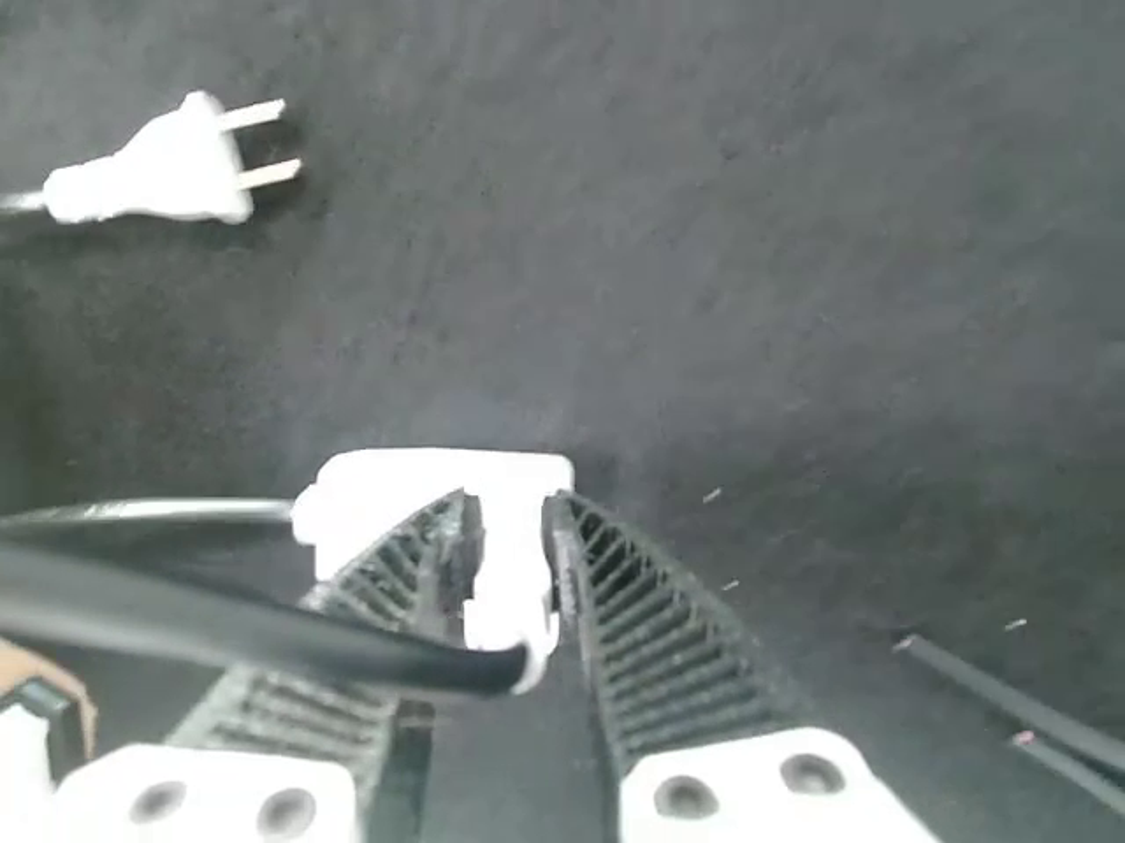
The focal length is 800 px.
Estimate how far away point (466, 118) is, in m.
0.169
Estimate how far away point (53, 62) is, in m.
0.179
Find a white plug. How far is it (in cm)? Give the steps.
Position in the image: (178, 171)
Edges: (170, 216), (171, 112)
Apparent size = √((171 − 170)² + (216 − 112)²) = 104 px
Physical size ≈ 2.1 cm
Depth = focal length × physical size / apparent size = 800 × 2.1 / 104 = 16.2 cm
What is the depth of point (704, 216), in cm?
16.4
